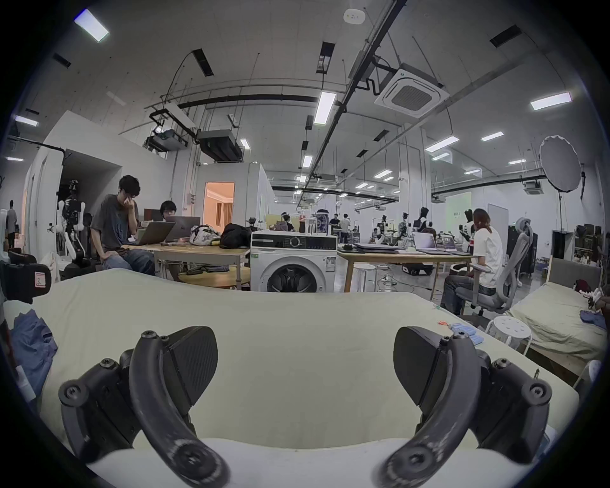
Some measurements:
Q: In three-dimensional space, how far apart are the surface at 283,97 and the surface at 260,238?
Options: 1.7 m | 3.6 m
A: 3.6 m
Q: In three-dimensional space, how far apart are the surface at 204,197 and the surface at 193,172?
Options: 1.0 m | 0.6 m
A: 1.0 m
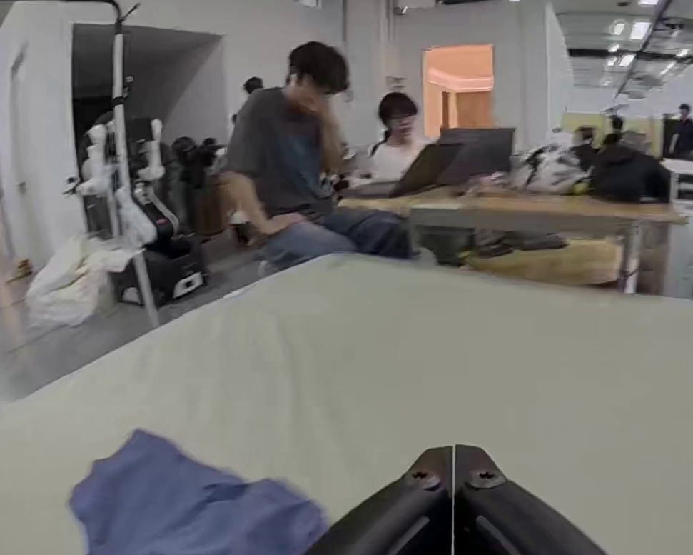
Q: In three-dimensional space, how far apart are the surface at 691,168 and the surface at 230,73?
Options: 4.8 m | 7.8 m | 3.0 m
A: 4.8 m
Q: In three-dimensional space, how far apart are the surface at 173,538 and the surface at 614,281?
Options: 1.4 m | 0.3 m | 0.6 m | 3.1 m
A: 1.4 m
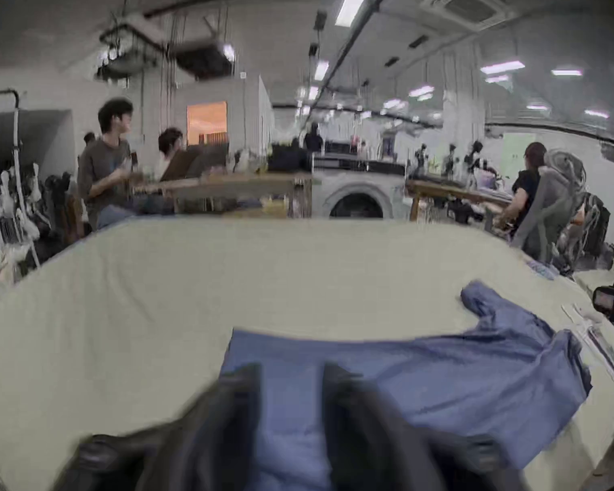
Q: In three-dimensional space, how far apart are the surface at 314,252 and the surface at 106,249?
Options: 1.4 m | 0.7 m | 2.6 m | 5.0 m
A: 0.7 m
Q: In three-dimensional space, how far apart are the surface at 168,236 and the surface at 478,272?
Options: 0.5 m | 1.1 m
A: 1.1 m
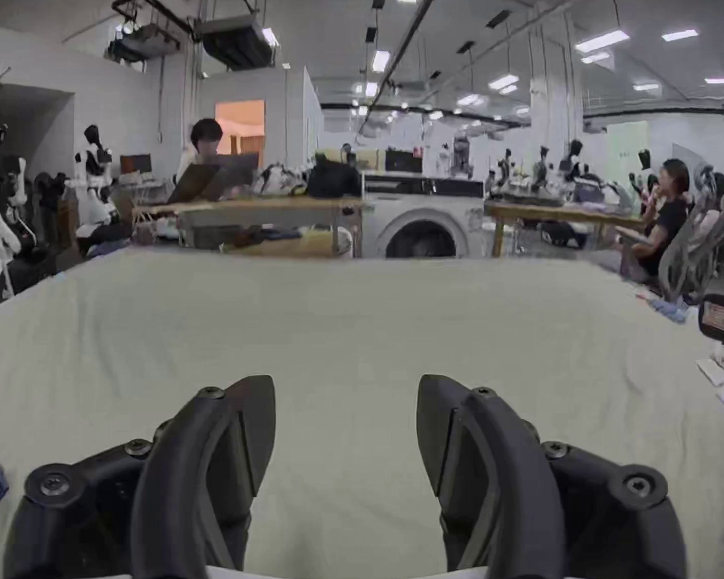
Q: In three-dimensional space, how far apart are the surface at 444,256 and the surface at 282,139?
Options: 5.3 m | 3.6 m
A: 5.3 m
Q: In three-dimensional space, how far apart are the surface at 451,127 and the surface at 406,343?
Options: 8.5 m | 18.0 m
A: 8.5 m
